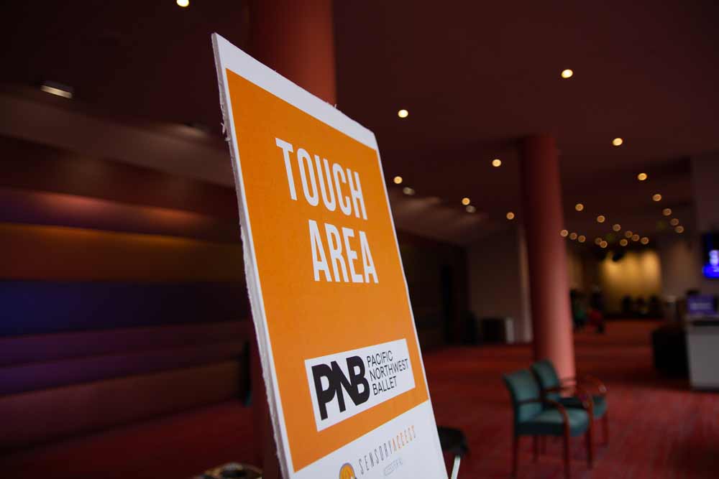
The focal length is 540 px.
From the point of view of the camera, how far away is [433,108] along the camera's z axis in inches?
266

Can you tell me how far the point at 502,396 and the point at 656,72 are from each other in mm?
5138

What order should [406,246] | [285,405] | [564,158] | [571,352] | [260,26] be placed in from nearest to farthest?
[285,405] < [260,26] < [571,352] < [564,158] < [406,246]

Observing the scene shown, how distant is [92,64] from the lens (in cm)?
508

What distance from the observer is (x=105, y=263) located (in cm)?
729

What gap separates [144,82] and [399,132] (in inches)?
137

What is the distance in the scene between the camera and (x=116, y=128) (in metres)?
7.07

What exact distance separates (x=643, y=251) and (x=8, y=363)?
95.3 feet

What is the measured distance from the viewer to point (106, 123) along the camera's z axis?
6.95 metres

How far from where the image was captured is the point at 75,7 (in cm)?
406

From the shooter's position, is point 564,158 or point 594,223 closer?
point 564,158

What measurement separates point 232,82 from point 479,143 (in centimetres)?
763

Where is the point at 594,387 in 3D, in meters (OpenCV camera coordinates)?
(3.78, 2.38, 8.73)

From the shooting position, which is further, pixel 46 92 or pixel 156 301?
pixel 156 301

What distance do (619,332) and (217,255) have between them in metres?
16.6

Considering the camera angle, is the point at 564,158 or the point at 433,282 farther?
the point at 433,282

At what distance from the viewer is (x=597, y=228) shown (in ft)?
68.3

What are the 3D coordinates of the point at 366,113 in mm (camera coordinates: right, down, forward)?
(86, -1588, 6812)

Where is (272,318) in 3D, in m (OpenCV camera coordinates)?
(-0.18, 0.16, 1.13)

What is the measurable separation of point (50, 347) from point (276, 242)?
660 centimetres

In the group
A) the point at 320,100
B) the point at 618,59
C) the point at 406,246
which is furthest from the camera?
the point at 406,246

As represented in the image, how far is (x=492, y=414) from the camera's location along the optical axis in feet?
23.7

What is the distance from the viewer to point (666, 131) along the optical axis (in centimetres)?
802
